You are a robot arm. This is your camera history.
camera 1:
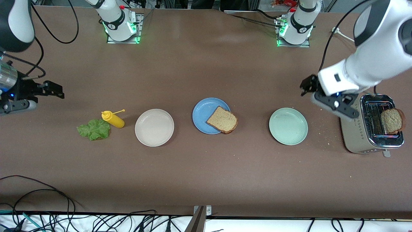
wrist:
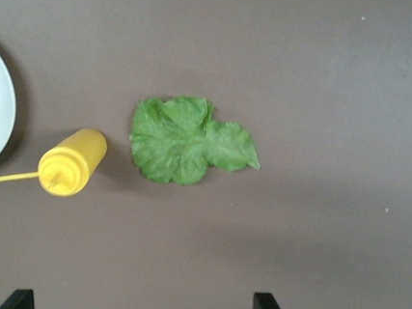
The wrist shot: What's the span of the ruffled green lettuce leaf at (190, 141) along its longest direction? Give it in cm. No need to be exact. ~15 centimeters
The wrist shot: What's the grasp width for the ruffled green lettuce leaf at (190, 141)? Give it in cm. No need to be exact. ~11 centimeters
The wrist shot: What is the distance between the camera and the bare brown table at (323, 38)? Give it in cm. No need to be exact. ~45 centimeters
